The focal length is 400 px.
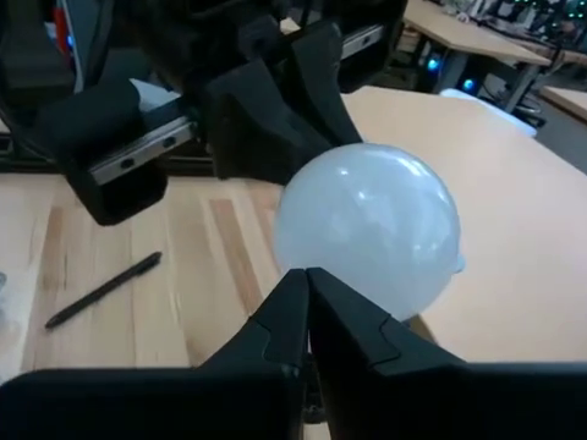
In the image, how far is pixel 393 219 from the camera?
0.409ft

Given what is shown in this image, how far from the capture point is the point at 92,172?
0.152 meters

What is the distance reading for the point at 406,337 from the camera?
0.069 metres

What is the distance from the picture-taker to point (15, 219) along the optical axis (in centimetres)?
44.0

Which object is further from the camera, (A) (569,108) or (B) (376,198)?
(A) (569,108)

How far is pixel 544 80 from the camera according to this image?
3.073m

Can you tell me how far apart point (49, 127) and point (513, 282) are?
0.602 meters

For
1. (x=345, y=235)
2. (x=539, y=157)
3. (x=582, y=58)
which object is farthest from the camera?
(x=582, y=58)

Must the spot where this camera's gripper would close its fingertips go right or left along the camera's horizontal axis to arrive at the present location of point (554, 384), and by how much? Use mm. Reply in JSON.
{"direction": "right", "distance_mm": 16}

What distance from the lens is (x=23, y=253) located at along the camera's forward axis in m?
0.407

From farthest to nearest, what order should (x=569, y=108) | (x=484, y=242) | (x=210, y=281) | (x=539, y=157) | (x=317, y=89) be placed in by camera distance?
(x=569, y=108), (x=539, y=157), (x=484, y=242), (x=210, y=281), (x=317, y=89)

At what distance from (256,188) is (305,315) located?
21.07 inches

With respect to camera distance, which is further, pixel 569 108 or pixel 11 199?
pixel 569 108

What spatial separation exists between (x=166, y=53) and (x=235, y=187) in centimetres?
42.4

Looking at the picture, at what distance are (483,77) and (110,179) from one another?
3296 mm

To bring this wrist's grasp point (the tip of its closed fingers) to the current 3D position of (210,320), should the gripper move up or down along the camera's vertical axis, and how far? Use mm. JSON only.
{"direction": "down", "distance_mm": 85}

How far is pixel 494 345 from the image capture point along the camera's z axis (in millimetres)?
467

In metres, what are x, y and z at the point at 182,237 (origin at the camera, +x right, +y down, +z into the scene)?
(-0.136, 0.022, 0.484)

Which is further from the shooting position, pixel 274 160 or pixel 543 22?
pixel 543 22

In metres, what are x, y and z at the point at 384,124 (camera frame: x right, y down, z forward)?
(0.211, -0.223, 0.925)

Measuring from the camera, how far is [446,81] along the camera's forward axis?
2.520 meters

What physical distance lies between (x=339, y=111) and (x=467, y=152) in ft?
2.763

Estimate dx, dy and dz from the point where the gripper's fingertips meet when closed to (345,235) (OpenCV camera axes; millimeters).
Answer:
(9, -13, 14)

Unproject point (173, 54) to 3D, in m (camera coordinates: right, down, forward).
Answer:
(-0.051, -0.071, 0.166)

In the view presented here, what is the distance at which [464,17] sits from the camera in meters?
2.843

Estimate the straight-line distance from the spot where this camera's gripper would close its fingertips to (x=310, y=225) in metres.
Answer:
0.025

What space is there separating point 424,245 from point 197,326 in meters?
0.316
